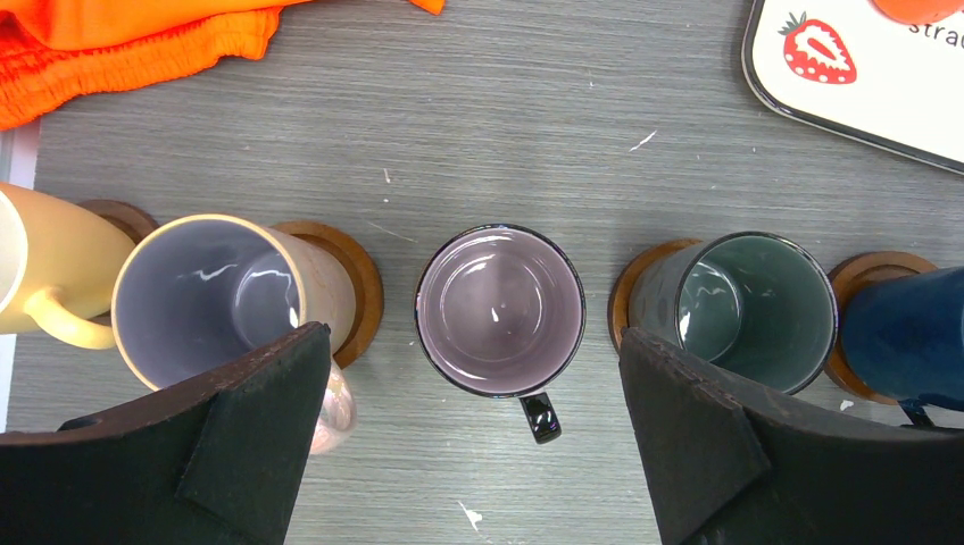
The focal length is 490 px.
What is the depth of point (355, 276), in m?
0.33
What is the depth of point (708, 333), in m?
0.34
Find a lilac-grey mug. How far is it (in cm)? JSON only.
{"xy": [500, 301], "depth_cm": 33.6}
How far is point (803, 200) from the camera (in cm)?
35.8
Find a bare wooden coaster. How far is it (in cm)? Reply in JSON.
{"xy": [640, 266], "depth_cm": 34.3}
